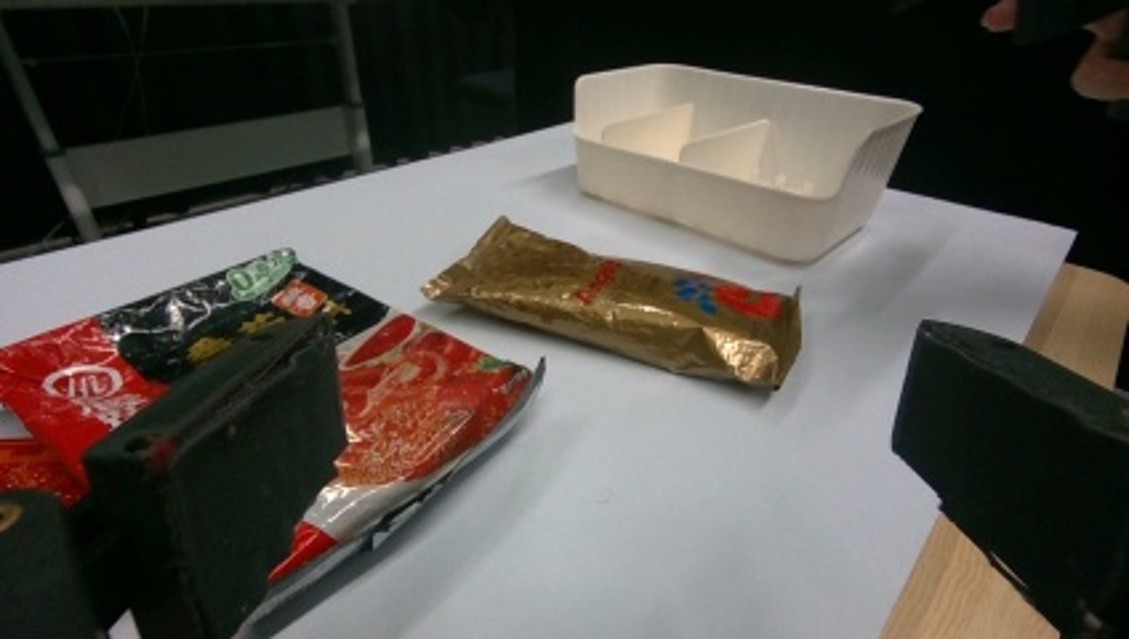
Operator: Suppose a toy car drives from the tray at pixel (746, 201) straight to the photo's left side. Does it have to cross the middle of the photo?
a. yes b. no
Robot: a
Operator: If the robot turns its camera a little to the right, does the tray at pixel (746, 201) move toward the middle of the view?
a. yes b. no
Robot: a
